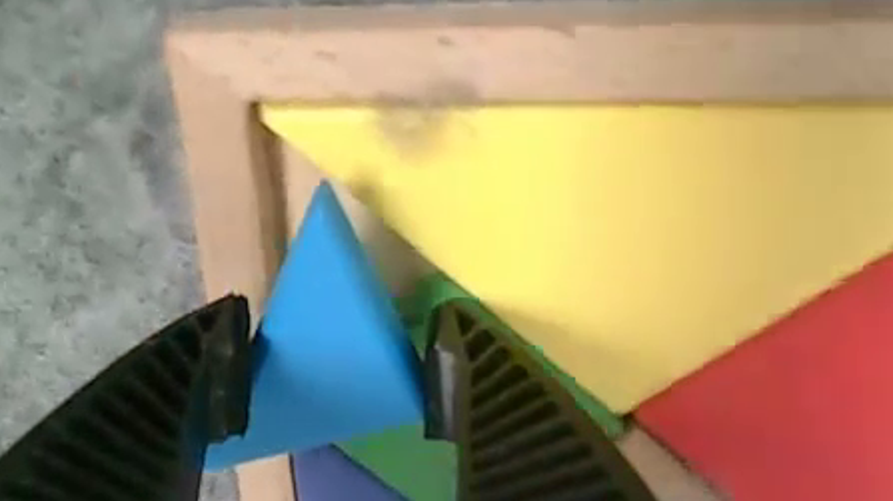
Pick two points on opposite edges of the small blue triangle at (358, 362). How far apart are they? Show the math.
True size: about 2.3 cm
Endpoints: (260, 323), (420, 387)
Apparent size = sqrt((420 - 260)^2 + (387 - 323)^2) = 172 px
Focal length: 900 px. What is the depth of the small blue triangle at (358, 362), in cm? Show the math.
Depth = focal length * true size / apparent size = 900 * 2.3 / 172 = 12.0 cm
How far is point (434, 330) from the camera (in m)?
0.123
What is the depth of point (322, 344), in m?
0.121
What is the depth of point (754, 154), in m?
0.116
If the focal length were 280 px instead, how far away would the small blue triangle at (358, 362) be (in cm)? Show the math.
Depth = focal length * true size / apparent size = 280 * 2.3 / 172 = 3.7 cm
